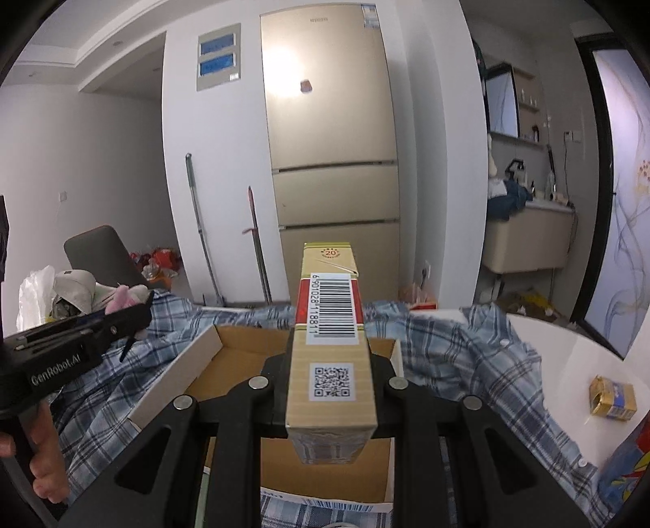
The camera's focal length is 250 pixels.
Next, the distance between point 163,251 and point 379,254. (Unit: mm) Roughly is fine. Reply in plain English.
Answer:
Somewhere around 2655 mm.
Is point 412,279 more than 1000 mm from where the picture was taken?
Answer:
Yep
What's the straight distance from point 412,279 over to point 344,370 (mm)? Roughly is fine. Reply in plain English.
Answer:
Looks like 1738 mm.
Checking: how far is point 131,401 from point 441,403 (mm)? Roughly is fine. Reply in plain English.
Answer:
Straight line: 332 mm.
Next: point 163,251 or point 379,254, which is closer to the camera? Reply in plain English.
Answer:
The nearer one is point 379,254.
